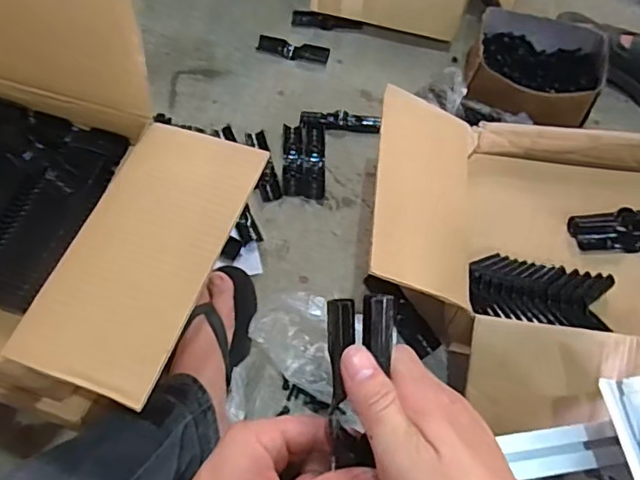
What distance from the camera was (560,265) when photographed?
0.694m

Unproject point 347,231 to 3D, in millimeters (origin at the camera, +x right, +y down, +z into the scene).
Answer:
(40, -15, 822)

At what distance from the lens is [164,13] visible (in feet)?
3.377

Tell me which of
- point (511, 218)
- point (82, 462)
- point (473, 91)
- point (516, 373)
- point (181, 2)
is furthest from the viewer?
point (181, 2)

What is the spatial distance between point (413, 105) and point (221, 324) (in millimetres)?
367

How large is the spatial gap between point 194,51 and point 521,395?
2.538 feet

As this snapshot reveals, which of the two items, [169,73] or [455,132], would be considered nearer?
[455,132]

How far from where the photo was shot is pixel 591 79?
921mm

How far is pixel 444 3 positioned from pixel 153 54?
52.2 cm

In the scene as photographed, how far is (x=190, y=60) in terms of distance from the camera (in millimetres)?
972

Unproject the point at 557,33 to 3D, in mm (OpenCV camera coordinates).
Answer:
(406, -354, 933)

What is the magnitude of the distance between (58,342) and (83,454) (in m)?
0.105

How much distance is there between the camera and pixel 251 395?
70.3 centimetres

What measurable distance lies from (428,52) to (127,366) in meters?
0.787

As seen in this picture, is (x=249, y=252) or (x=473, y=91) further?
(x=473, y=91)

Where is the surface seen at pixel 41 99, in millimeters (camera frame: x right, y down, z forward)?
(-339, -172, 657)

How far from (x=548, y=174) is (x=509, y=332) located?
292mm

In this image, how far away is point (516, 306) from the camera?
0.657m

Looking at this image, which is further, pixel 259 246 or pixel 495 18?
pixel 495 18

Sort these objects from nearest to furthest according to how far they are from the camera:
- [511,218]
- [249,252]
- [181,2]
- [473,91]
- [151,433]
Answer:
[151,433]
[511,218]
[249,252]
[473,91]
[181,2]

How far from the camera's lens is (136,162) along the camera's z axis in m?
0.541

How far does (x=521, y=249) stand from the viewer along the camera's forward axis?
2.278 ft

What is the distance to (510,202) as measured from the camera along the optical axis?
28.71 inches
